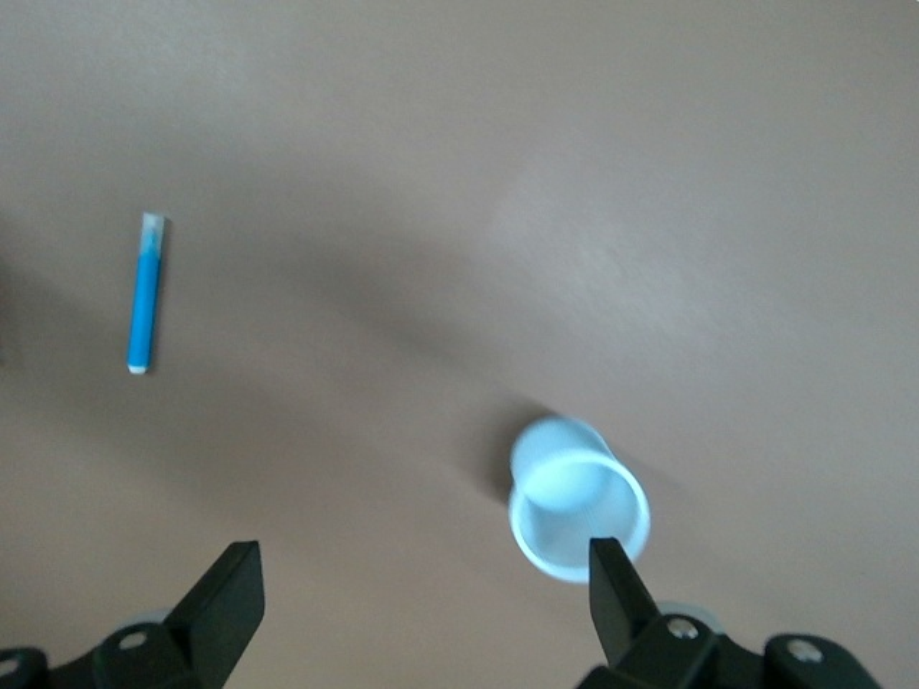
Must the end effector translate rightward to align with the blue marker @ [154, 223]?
no
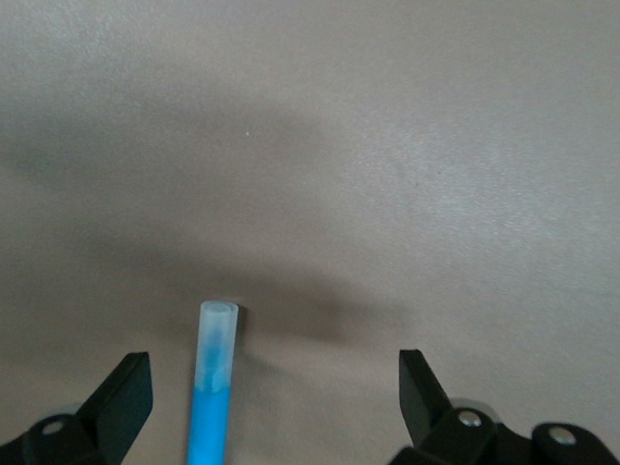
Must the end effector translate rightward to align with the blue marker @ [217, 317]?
no
